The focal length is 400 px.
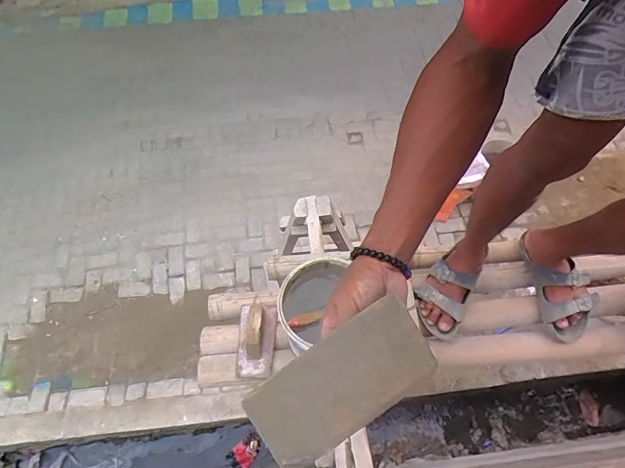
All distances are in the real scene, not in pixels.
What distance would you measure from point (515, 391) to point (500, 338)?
174.1 centimetres

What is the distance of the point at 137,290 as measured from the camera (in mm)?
2245

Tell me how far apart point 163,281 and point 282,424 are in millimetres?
2044

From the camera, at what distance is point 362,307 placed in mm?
378

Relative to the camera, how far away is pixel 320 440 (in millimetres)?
341

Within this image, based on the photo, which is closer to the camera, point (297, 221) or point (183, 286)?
point (297, 221)

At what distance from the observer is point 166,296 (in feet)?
7.33

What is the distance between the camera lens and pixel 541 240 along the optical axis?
0.88 m

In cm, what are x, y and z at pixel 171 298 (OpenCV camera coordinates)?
(-78.6, 35.7, 224.2)

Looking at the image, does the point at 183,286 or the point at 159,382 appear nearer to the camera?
the point at 159,382

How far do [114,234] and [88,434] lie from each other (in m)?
1.05

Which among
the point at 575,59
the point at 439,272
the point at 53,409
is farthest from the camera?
the point at 53,409

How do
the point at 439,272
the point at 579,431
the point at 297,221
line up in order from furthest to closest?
the point at 579,431 > the point at 297,221 > the point at 439,272

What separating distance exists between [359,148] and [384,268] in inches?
92.85

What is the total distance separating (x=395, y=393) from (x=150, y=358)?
2.03 metres

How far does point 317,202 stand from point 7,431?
1.92 metres

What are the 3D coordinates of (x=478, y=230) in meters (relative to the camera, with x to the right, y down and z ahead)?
(0.306, -0.007, 0.745)

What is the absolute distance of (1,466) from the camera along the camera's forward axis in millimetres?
2020

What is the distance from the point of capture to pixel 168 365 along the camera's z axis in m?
2.10

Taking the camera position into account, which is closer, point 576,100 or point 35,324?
point 576,100

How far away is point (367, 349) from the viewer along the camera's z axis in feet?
1.19

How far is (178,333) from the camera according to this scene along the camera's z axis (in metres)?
2.19

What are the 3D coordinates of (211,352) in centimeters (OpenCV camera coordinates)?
(-21.4, 25.4, 86.0)
